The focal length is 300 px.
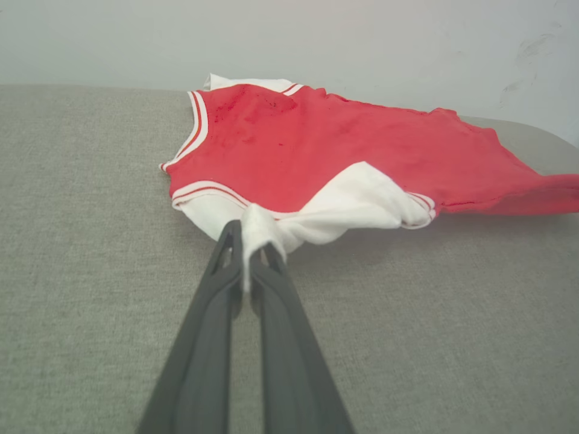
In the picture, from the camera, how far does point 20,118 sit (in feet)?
0.870

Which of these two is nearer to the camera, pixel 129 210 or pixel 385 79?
pixel 129 210

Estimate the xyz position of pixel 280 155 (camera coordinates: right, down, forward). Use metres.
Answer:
(-0.009, -0.061, 0.289)

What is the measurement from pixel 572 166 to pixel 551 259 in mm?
292

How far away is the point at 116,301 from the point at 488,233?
0.318 m

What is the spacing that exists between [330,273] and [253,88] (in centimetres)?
25.5

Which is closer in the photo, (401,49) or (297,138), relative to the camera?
(297,138)

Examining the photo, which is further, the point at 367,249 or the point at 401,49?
the point at 401,49

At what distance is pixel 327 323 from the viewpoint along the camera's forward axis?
0.640ft

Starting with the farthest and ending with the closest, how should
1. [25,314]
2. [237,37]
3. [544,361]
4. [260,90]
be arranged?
[237,37]
[260,90]
[544,361]
[25,314]

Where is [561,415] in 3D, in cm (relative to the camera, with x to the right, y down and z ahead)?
(18.0, 13.2, 20.3)

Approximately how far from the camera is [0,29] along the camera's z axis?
0.393 m

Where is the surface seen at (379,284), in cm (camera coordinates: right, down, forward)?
(6.5, 4.9, 22.4)

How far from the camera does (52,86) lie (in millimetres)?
329

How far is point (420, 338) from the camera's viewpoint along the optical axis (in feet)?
0.679

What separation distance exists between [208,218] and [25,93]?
335 mm

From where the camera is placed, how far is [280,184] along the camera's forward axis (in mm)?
254

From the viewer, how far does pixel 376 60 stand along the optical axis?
0.604m

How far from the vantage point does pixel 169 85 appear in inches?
20.83

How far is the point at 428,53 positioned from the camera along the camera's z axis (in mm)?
622

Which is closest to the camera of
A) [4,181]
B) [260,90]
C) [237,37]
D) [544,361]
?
[4,181]

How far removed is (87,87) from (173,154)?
19.6 centimetres

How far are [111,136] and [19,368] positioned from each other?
0.212 metres
